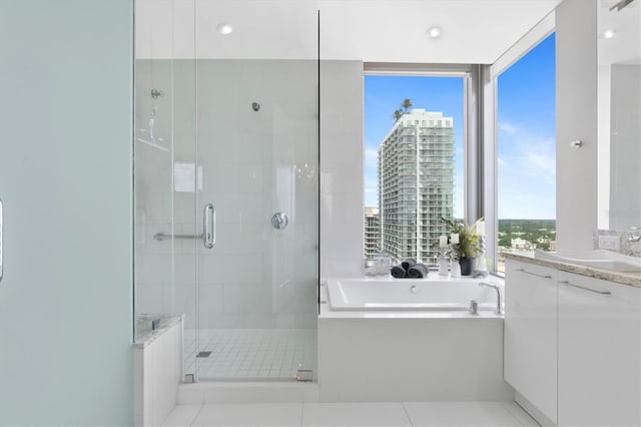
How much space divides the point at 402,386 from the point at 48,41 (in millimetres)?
2221

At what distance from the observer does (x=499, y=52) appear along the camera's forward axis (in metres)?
2.98

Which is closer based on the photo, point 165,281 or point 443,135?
point 165,281

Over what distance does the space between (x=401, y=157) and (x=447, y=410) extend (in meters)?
2.22

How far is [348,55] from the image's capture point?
3035mm

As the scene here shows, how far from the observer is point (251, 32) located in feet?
8.18

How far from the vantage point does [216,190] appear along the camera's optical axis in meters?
2.35

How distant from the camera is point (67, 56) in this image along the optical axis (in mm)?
1219

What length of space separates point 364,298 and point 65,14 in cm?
257

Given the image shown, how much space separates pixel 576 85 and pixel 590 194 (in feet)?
2.40

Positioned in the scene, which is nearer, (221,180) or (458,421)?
(458,421)

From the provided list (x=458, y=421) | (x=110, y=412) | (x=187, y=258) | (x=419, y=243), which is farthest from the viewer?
(x=419, y=243)

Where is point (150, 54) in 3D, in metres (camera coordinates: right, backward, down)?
(-0.94, -1.89, -0.88)

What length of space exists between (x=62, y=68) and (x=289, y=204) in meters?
1.46

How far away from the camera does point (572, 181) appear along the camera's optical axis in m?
2.23

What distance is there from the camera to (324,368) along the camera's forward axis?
1.96m

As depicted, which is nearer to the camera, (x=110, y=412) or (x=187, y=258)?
(x=110, y=412)

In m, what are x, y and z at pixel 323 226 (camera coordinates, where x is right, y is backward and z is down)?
(0.02, -3.12, 0.11)

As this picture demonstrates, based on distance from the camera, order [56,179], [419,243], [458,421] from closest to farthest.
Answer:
[56,179], [458,421], [419,243]

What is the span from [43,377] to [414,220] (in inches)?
116

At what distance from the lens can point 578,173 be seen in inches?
86.0

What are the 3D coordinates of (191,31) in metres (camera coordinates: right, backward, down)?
(-0.89, -2.37, -1.26)

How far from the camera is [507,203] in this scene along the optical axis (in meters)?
3.12
